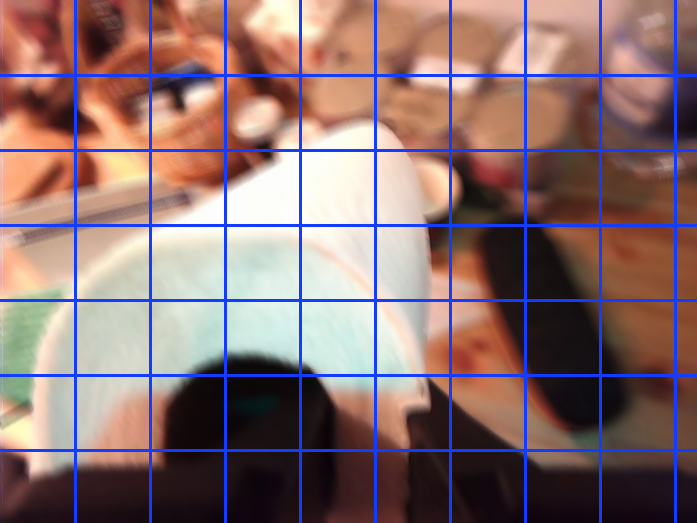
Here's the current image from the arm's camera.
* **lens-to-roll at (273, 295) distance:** 9.2 centimetres
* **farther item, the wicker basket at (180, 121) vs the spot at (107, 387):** The wicker basket at (180, 121)
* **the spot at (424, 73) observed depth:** 59.1 centimetres
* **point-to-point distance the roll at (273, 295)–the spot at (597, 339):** 47.0 centimetres
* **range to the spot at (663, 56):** 47.6 centimetres
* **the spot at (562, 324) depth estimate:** 49.7 centimetres
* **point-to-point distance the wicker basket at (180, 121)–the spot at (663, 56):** 53.7 centimetres
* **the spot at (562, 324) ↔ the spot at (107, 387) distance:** 47.6 centimetres
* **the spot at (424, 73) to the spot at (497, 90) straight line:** 9.0 centimetres
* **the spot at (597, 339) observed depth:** 48.4 centimetres
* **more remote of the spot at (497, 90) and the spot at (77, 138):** The spot at (77, 138)
